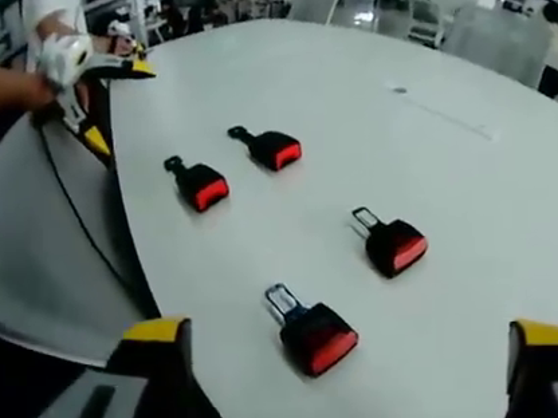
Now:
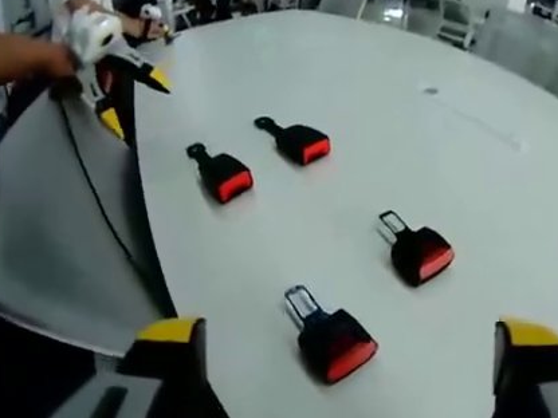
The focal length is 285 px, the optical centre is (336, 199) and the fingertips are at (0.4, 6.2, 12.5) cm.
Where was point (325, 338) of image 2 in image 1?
[306, 331]
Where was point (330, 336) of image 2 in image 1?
[311, 330]
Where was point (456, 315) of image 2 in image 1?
[433, 302]
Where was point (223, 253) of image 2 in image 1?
[203, 259]
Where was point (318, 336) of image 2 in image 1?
[299, 331]
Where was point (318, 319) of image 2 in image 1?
[298, 314]
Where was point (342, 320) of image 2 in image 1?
[322, 314]
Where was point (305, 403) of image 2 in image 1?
[291, 398]
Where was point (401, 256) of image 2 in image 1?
[375, 249]
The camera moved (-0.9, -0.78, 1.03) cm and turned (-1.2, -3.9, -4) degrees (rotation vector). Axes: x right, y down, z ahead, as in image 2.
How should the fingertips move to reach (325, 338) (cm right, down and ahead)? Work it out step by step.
Same point in image 1: (306, 331)
Lens distortion: noticeable, but triangulation still works here
Corrected for the turn = (306, 331) rotated by (1.2, 3.9, 4) degrees = (317, 321)
Parallax in y = 321 - 338 = -17 px
Pixels from centre = 321 - 199 = 122 px
Depth = (focal length * move down - pixels from centre * move ahead) / parallax = (285 * (-0.78) - 122 * 1.03) / (-17) = (-222.3 - 125.66) / (-17) = -347.96 / (-17) = 20.5 cm
Right of the camera: about -0.9 cm
Down from the camera: about 10.9 cm
Offset = (right, down, depth) - fingertips = (-0.9, 10.9, 20.5) - (0.4, 6.2, 12.5) = (-1.3, 4.7, 8.0) cm
Would the fingertips close on that exact spot? no
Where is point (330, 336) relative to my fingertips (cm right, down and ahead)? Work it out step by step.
Same point in image 1: (311, 330)
Lens distortion: too large to triangulate
Estimated depth: about 19.7 cm
Right of the camera: about -0.4 cm
Down from the camera: about 10.4 cm
Offset = (right, down, depth) - fingertips = (-0.4, 10.4, 19.7) - (0.4, 6.2, 12.5) = (-0.8, 4.2, 7.2) cm
Would the fingertips close on that exact spot? no
